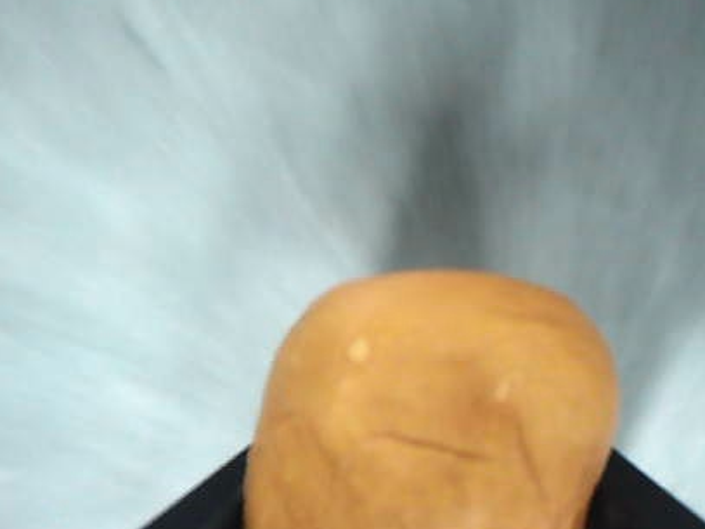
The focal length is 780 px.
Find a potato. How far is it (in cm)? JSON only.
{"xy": [430, 450], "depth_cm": 8.6}
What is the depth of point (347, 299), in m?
0.095
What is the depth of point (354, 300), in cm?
9.4
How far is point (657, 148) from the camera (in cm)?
13.9
